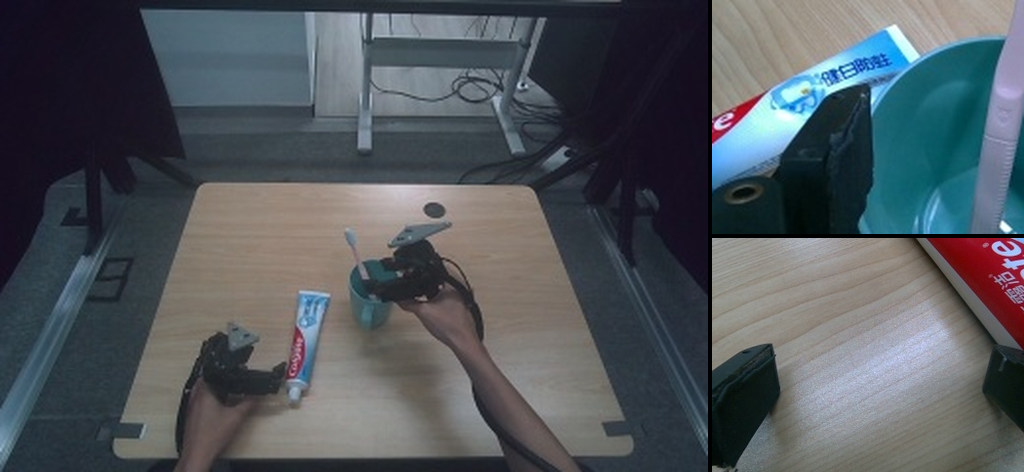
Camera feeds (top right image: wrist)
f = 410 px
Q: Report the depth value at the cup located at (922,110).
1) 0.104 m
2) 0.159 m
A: 2
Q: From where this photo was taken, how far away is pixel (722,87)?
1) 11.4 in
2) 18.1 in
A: 1
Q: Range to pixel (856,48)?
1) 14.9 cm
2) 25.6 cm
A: 2
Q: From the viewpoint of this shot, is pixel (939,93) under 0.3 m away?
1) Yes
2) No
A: 1
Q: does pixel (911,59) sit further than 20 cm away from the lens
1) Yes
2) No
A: 1
